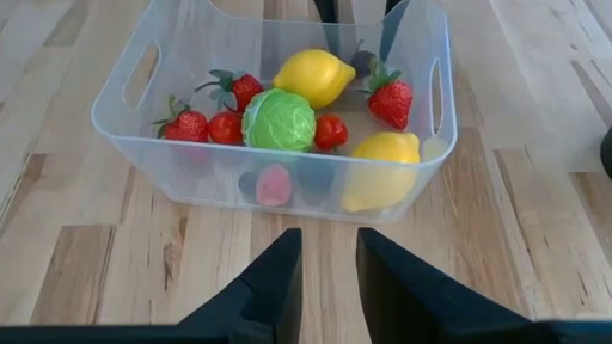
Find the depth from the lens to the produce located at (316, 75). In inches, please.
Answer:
11.1 inches or so.
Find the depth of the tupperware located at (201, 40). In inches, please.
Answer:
12.7 inches or so.
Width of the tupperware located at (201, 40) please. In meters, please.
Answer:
0.200 meters
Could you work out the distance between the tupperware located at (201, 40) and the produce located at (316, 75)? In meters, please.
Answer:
Just about 0.110 meters.
